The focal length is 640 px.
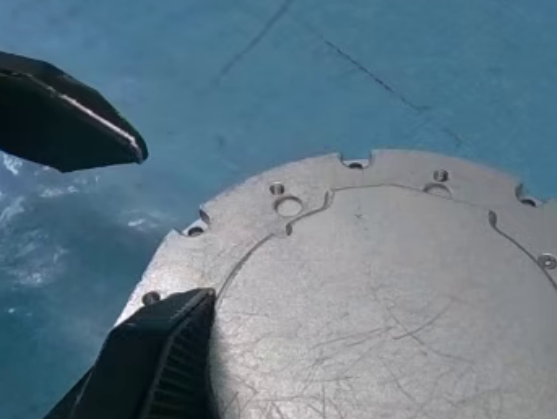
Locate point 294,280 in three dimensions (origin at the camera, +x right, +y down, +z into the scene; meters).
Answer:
(0.003, 0.012, 0.106)

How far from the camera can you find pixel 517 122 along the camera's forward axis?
21.6cm

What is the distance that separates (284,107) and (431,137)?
0.206 feet

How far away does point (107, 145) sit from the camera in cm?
16.0

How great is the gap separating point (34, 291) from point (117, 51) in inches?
5.90

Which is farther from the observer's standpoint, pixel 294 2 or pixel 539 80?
pixel 294 2

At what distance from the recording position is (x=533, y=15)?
0.26 m

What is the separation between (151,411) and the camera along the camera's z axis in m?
0.07

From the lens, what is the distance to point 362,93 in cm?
24.9

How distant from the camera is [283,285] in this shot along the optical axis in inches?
4.14

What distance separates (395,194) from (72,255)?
0.14 m

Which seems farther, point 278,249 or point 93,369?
point 278,249

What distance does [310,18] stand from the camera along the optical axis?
0.974 ft

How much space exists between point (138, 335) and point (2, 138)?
0.404 feet

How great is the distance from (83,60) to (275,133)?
133mm

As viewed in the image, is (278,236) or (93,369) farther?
(278,236)

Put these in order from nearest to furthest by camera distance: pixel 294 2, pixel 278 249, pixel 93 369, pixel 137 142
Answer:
1. pixel 93 369
2. pixel 278 249
3. pixel 137 142
4. pixel 294 2

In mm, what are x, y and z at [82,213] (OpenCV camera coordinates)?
(-71, 2, 239)

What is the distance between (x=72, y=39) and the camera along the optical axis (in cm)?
34.5

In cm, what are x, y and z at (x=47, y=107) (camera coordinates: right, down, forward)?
(-5.7, -2.5, 16.6)

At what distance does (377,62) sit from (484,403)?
0.639ft

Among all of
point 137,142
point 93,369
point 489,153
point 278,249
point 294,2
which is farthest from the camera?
point 294,2

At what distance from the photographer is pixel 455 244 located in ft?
0.35
